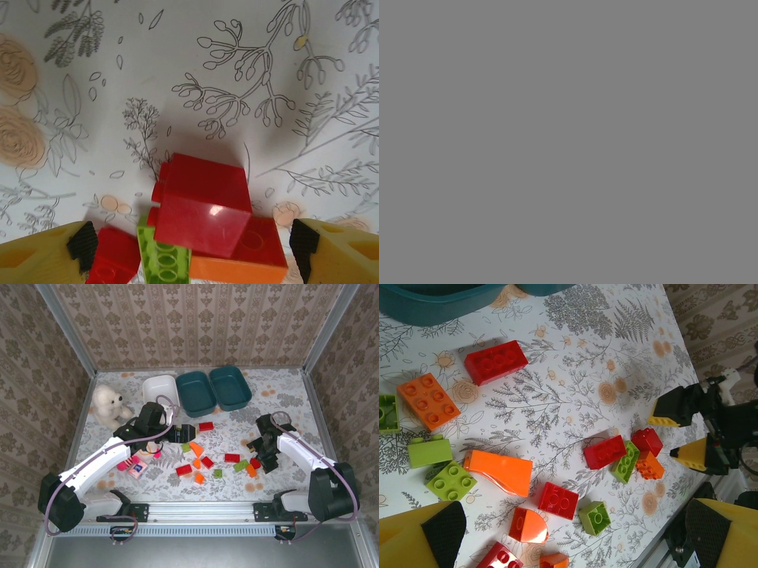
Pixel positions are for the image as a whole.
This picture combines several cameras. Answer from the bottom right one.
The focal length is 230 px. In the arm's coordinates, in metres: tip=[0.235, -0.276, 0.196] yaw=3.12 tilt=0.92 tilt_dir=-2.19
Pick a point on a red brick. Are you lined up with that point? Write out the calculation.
Red brick: at (495, 361)
Going straight down, the gripper lands at: (470, 499)
Error right in the picture ≈ 0.007 m
Error up in the picture ≈ 0.147 m
Picture right, in the arm's axes = (cos(yaw), sin(yaw)) = (cos(3.12), sin(3.12)) = (-1.000, 0.022)
Picture up, in the arm's axes = (-sin(yaw), cos(yaw)) = (-0.022, -1.000)
Move = error right · picture right + error up · picture up = 0.007 · (-1.000, 0.022) + 0.147 · (-0.022, -1.000) = (-0.010, -0.147) m
Target = tip + move = (0.235, -0.276) + (-0.010, -0.147) = (0.225, -0.423) m
Distance to move = √((-0.010)² + (-0.147)²) = 0.147 m
Lined up (within 0.02 m)? 0.147 ≥ 0.02, so no
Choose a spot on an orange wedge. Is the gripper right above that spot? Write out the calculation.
Orange wedge: at (499, 471)
Going straight down, the gripper lands at: (470, 499)
Error right in the picture ≈ 0.018 m
Error up in the picture ≈ 0.026 m
Picture right, in the arm's axes = (cos(yaw), sin(yaw)) = (cos(3.12), sin(3.12)) = (-1.000, 0.022)
Picture up, in the arm's axes = (-sin(yaw), cos(yaw)) = (-0.022, -1.000)
Move = error right · picture right + error up · picture up = 0.018 · (-1.000, 0.022) + 0.026 · (-0.022, -1.000) = (-0.019, -0.026) m
Target = tip + move = (0.235, -0.276) + (-0.019, -0.026) = (0.216, -0.302) m
Distance to move = √((-0.019)² + (-0.026)²) = 0.032 m
Lined up (within 0.02 m)? 0.032 ≥ 0.02, so no
